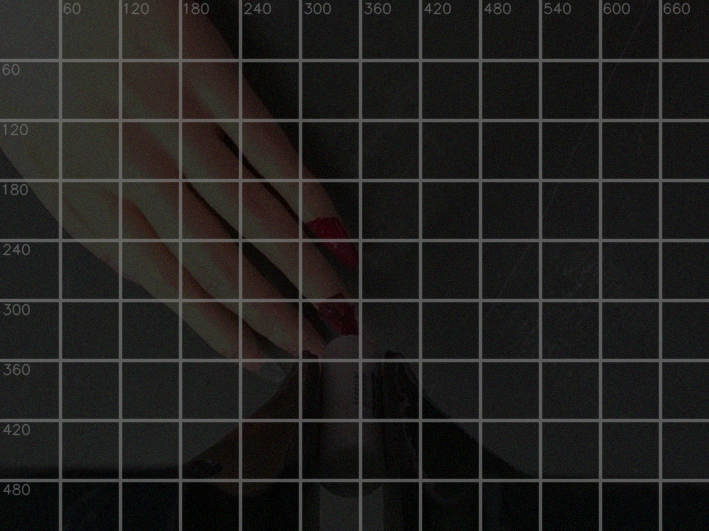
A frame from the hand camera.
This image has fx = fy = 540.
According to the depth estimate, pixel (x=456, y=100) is 6.6 inches from the camera.
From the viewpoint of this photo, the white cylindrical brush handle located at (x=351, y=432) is 4.4 inches away.
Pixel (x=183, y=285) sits 7.0 inches from the camera.
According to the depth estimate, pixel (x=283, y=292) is 7.5 inches from the camera.
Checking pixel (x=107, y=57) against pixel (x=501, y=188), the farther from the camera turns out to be pixel (x=501, y=188).
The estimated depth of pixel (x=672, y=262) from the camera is 6.6 inches.
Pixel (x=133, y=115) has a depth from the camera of 6.0 inches.
